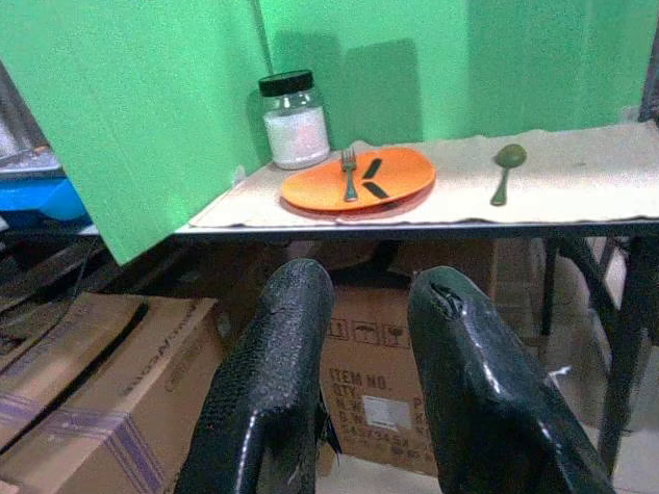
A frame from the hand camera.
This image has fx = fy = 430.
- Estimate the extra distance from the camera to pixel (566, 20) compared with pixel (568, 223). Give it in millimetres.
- ~170 millimetres
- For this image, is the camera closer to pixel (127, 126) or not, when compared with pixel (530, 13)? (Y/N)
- Y
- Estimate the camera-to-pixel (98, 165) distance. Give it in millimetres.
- ~490 millimetres
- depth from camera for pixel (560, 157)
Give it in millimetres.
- ~591 millimetres
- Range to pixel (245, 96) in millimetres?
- ~725 millimetres
